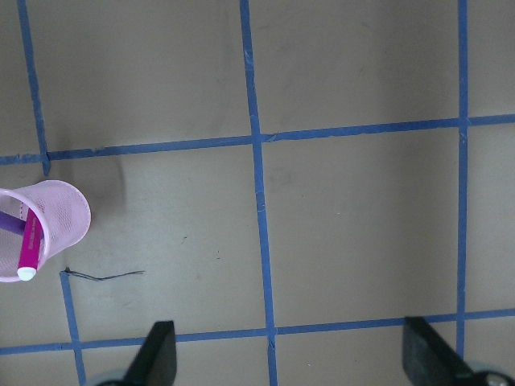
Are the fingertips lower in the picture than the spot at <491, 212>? Yes
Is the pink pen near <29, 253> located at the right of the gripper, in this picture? No
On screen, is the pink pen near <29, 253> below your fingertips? No
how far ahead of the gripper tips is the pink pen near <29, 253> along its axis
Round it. 19 cm
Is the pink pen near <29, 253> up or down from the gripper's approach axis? Down
